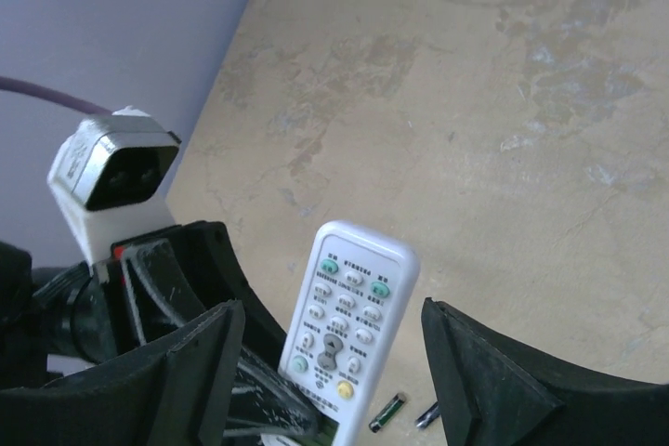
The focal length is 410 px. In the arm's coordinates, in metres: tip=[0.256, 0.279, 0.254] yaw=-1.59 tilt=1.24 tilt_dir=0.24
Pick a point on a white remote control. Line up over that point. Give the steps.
White remote control: at (364, 265)
Where the gripper would land: (378, 310)
Offset right in the picture ≈ -0.001 m
Offset up in the picture ≈ 0.019 m
Picture right, in the arm's axes = (cos(yaw), sin(yaw)) = (cos(-1.59), sin(-1.59)) = (-0.019, -1.000)
Picture up, in the arm's axes = (-sin(yaw), cos(yaw)) = (1.000, -0.019)
Move = offset right × picture right + offset up × picture up = -0.001 × (-0.019, -1.000) + 0.019 × (1.000, -0.019) = (0.019, 0.001) m
New position = tip + move = (0.256, 0.279) + (0.019, 0.001) = (0.275, 0.280) m
Distance to move = √(0.019² + 0.001²) = 0.019 m
Lined up to begin with (within 0.02 m)? 0.019 < 0.02, so yes
